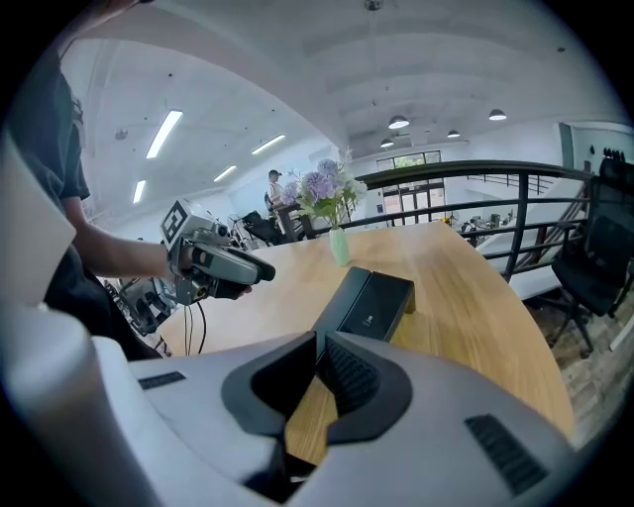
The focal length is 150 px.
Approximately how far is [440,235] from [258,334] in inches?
26.49

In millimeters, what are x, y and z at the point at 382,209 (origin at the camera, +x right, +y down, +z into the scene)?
(2382, -1791, 5255)

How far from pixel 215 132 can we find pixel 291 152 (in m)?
2.348

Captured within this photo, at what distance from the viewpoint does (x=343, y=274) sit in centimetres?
45.0

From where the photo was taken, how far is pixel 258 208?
16.766 ft

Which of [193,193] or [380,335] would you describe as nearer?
[380,335]

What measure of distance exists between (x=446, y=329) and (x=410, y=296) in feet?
0.363

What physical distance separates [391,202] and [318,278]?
5.913 m

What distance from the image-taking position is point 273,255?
0.807 meters

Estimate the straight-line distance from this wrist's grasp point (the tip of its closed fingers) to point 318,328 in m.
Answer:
0.148

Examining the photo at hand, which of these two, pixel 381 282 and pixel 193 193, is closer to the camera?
pixel 381 282

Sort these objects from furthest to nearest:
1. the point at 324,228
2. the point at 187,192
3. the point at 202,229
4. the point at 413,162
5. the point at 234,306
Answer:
the point at 413,162 → the point at 187,192 → the point at 324,228 → the point at 234,306 → the point at 202,229

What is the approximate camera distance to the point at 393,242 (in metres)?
0.533

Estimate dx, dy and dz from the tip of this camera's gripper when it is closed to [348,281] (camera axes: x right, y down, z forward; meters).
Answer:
(0.059, -0.008, 0.158)

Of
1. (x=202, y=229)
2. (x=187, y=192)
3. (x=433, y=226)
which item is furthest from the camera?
(x=187, y=192)

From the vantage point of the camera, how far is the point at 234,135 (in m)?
3.099

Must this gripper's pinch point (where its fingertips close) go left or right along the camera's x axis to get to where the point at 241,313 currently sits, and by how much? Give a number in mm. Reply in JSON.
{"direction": "left", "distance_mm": 236}

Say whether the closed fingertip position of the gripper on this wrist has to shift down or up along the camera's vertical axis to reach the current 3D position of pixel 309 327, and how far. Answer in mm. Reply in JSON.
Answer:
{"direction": "down", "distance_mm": 100}

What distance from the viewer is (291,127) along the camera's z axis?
329.6 centimetres

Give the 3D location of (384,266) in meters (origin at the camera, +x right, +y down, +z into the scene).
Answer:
(0.191, 0.029, 0.418)

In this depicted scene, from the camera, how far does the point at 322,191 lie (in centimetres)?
33.1

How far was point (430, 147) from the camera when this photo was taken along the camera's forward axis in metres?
4.070

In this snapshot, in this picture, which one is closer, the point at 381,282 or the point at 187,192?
the point at 381,282

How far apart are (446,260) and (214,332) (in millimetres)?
697

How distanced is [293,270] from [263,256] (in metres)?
0.363

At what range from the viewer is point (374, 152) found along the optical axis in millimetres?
4744

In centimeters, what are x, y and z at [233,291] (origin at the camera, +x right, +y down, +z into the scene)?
(-13.7, 5.5, 21.7)
